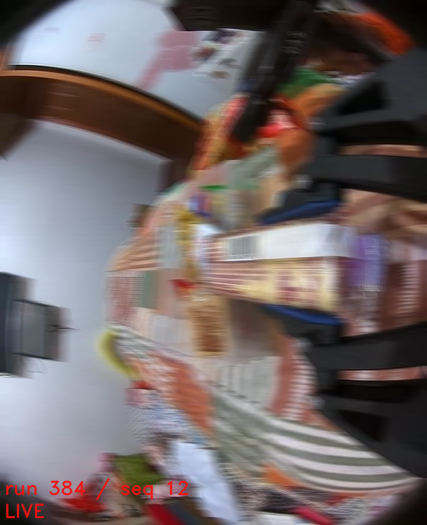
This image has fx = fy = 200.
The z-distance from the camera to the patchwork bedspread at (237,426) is 0.229 meters.
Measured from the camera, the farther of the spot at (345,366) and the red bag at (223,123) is the red bag at (223,123).
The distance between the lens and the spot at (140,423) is 0.716 meters.
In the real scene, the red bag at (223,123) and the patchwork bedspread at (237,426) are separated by 0.377 meters, point to point.
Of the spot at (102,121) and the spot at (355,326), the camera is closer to the spot at (355,326).
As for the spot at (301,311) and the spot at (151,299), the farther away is the spot at (151,299).
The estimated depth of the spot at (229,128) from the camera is 0.137 meters.
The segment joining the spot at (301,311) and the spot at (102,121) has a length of 2.477 meters.
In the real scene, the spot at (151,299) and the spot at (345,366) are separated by 0.529 meters, point to point.
